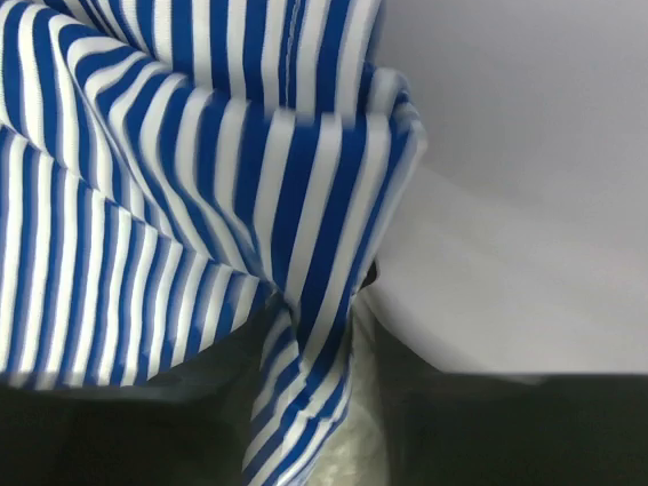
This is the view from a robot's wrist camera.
The surface at x=164, y=483 is it farther from camera than the surface at x=222, y=364? (Y/N) N.
Which has more distance from the camera: the surface at x=574, y=385 or the surface at x=225, y=384? surface at x=225, y=384
I want the one farther from the camera, the surface at x=453, y=292 or the surface at x=311, y=352. surface at x=453, y=292
What's the distance to the surface at x=238, y=424 from the camera position? (in inches) Leave out the unit. 3.1
Distance from the surface at x=238, y=424 to the surface at x=574, y=385? (in inches) Leave out the unit. 2.4
How far are the surface at x=225, y=384 and the surface at x=164, y=483 from each other? (in inches) Leave out the unit. 0.8
Distance between the surface at x=453, y=292 and the surface at x=311, y=352 please
(in inches) Leave out the unit. 4.8
